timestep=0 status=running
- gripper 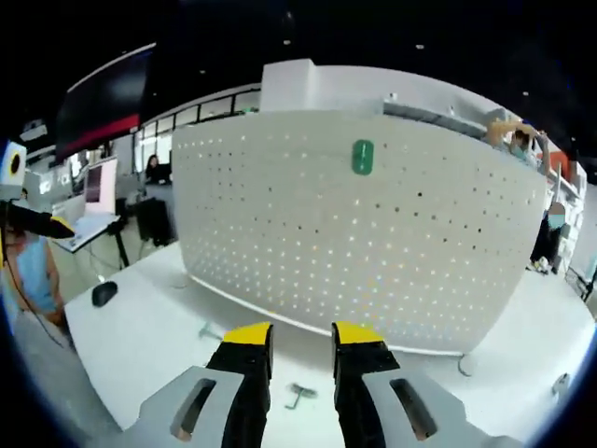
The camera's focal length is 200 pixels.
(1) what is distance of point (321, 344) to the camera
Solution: Somewhere near 31.3 centimetres.
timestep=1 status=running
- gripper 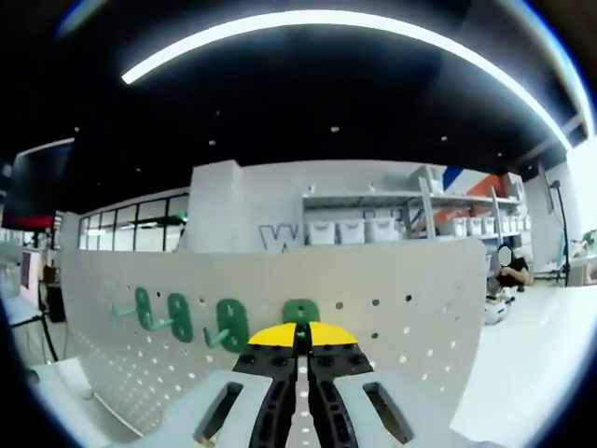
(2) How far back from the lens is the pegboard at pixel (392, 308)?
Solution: Maybe 14.7 centimetres.
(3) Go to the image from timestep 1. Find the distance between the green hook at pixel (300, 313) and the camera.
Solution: That's 12.4 centimetres.
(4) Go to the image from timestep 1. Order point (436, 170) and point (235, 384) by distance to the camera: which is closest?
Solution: The nearer one is point (235, 384).
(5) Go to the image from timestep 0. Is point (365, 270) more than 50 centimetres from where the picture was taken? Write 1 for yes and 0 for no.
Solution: 0
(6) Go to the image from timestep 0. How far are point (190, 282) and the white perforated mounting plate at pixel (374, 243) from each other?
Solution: About 44.0 centimetres apart.
